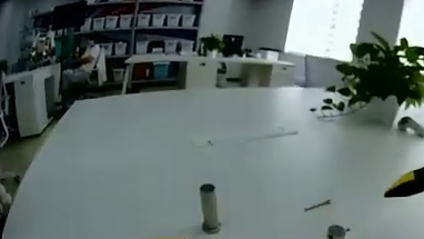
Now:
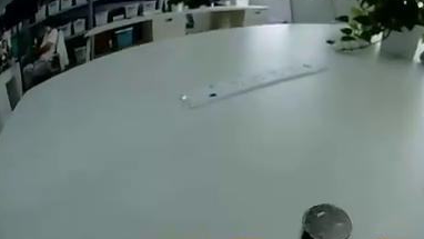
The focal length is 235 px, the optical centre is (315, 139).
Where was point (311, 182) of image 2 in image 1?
[239, 192]
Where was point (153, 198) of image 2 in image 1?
[163, 184]
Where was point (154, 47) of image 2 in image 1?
[183, 95]
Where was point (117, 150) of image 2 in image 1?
[148, 160]
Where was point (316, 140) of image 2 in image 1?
[256, 175]
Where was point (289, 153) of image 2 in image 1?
[236, 178]
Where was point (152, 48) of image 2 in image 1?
[181, 96]
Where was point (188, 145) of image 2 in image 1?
[187, 165]
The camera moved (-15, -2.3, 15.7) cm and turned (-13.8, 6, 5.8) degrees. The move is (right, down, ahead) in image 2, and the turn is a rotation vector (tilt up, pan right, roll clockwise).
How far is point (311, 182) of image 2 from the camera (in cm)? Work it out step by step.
In image 1: (239, 192)
Lens distortion: too large to triangulate
Depth by eye ≈ 19.5 cm
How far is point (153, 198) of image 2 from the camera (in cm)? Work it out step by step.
In image 1: (163, 184)
Lens distortion: too large to triangulate
Depth by eye ≈ 15.0 cm
